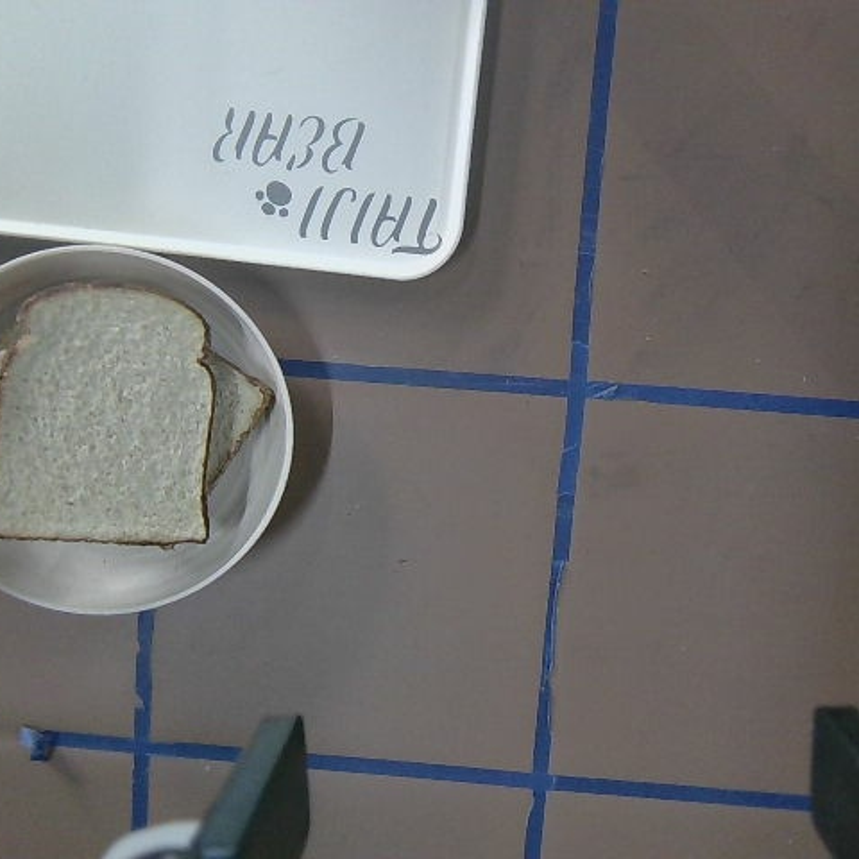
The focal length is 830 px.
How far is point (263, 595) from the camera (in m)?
0.497
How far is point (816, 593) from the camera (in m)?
0.485
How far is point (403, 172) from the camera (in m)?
0.466
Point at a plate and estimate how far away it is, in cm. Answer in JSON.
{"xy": [255, 501], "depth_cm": 47.8}
